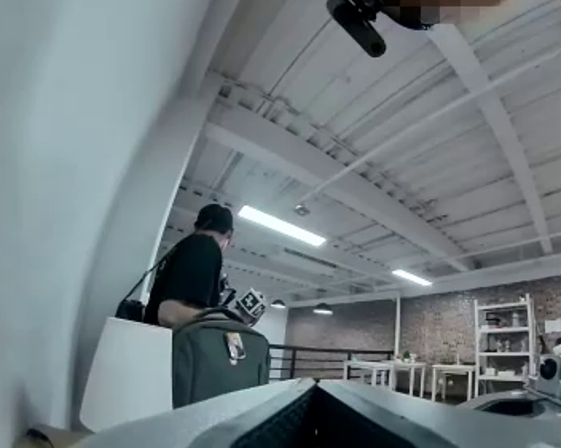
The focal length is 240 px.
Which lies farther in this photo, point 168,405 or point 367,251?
point 367,251

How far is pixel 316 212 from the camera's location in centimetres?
366.0

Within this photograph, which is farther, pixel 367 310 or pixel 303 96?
pixel 367 310

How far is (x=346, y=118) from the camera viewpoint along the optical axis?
211.0cm

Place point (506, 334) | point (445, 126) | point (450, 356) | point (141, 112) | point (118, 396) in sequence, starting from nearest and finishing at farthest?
point (118, 396)
point (141, 112)
point (445, 126)
point (506, 334)
point (450, 356)

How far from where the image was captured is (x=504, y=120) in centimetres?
132.0

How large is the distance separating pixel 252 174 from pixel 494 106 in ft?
8.532

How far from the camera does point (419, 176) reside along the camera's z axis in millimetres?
2541

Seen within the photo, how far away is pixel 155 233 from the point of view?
49.20 inches

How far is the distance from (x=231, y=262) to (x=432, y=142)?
404.7 cm

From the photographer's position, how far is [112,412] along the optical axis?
25.0 cm

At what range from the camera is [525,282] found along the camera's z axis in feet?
10.243

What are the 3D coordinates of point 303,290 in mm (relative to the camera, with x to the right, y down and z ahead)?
(500, 1478, 5160)

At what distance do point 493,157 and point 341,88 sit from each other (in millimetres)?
1716

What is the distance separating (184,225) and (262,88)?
11.708 feet

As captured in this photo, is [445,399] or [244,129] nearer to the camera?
[244,129]

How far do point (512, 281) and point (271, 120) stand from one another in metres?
5.046

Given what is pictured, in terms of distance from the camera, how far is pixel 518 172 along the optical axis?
1.656 m

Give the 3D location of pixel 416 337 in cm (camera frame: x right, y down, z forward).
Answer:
(301.3, 246.1, 442.0)

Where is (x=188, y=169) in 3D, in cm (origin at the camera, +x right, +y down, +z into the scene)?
(-122.8, -74.3, 321.5)

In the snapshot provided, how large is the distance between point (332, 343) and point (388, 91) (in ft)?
16.347

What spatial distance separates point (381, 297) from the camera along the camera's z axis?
15.573 feet

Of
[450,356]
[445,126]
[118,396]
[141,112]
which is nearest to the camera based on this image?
[118,396]
